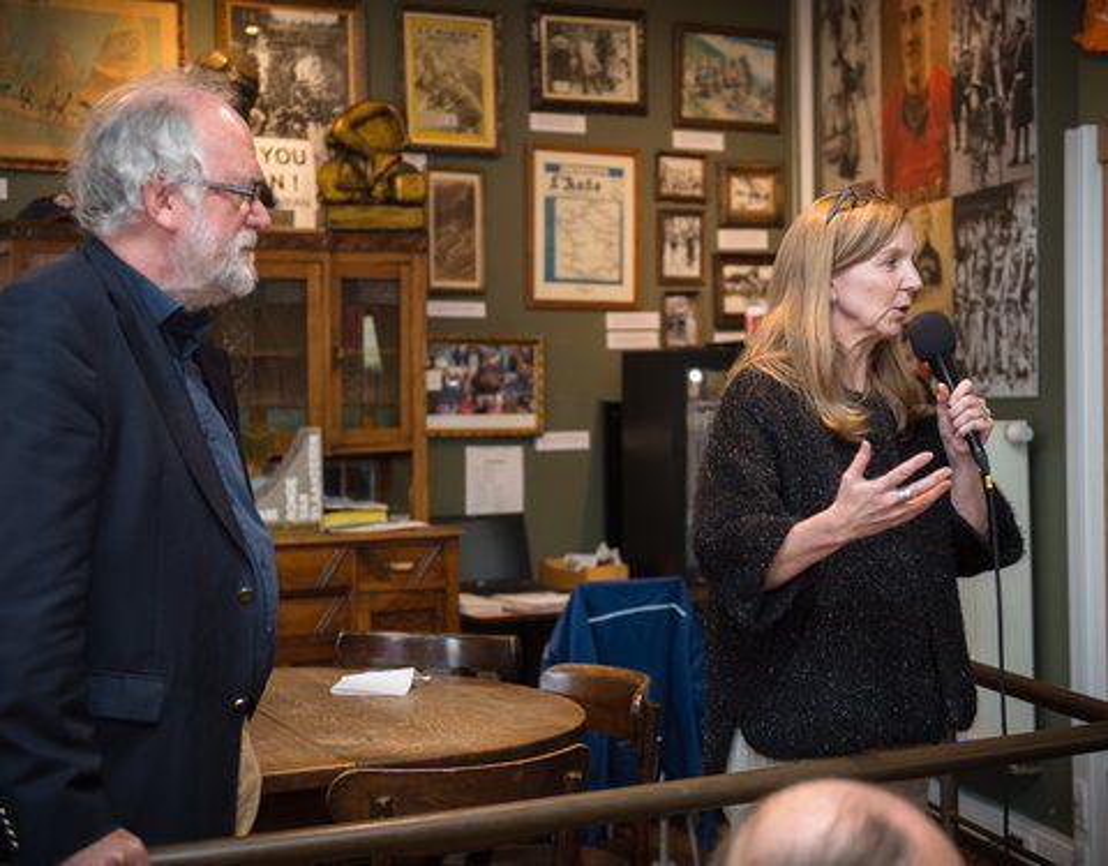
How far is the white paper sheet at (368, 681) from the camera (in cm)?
340.2
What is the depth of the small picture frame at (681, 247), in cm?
606.2
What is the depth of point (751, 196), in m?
6.172
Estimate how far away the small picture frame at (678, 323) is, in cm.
606.6
